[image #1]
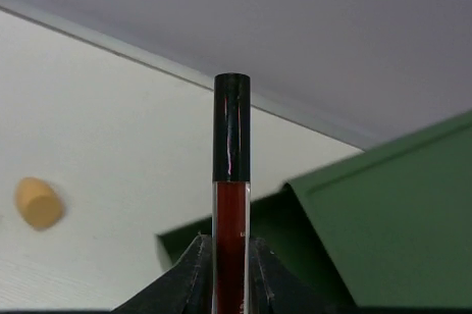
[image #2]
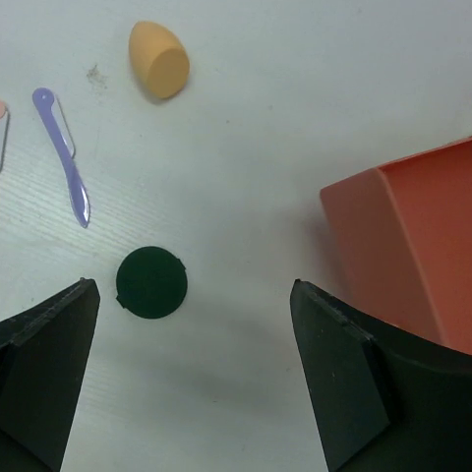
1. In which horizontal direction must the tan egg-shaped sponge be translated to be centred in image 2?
right
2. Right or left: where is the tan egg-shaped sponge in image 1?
left
